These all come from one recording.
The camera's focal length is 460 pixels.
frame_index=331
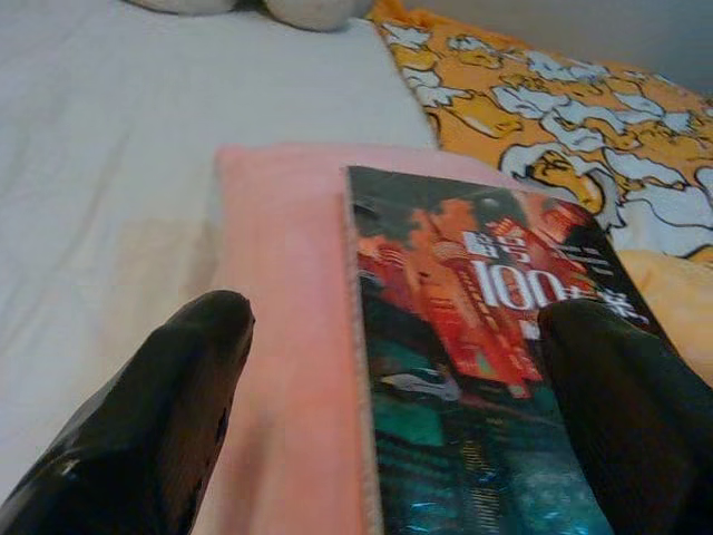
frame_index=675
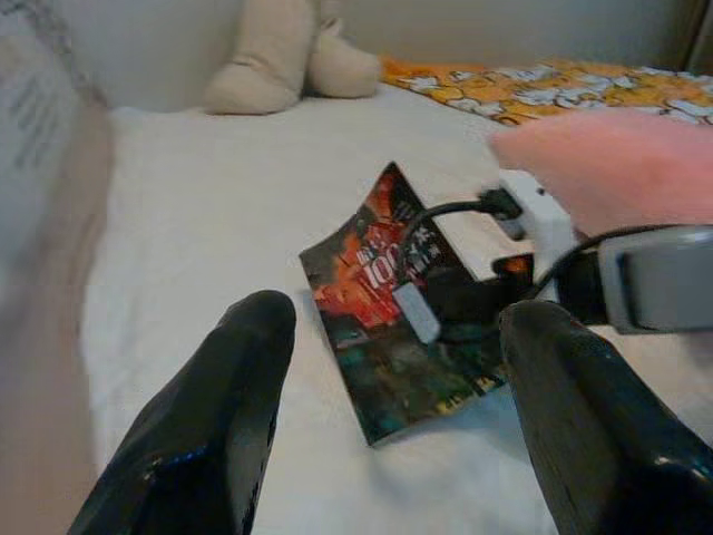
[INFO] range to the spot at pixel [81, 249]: 548mm
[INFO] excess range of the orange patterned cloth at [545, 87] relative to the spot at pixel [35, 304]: 844mm
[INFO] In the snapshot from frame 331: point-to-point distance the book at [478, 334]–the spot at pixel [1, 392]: 251mm
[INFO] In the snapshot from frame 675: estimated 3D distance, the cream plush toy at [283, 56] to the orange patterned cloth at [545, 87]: 724mm
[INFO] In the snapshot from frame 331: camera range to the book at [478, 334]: 171mm
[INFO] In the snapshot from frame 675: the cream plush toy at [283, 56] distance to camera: 1068mm
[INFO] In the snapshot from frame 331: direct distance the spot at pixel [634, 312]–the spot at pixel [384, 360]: 124mm
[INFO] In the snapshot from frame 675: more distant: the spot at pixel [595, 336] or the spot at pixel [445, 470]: the spot at pixel [445, 470]
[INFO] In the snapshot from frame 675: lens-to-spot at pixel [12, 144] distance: 489mm
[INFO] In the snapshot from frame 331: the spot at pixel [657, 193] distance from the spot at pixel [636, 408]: 631mm
